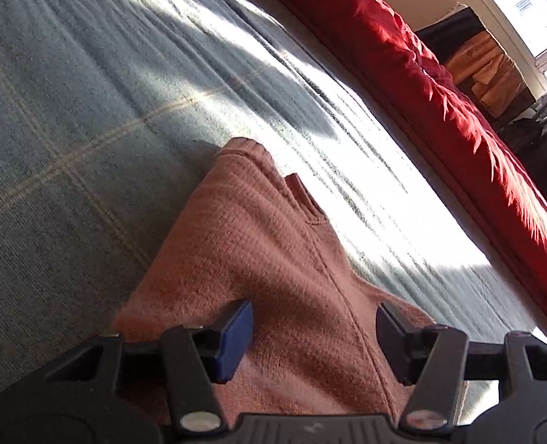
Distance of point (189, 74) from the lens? 12.3 inches
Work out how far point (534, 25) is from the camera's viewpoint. 70.0 inches
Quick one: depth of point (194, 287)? 5.6 inches
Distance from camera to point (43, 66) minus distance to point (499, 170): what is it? -21.4 inches
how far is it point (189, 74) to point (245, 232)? 7.8 inches
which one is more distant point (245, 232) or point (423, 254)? point (423, 254)
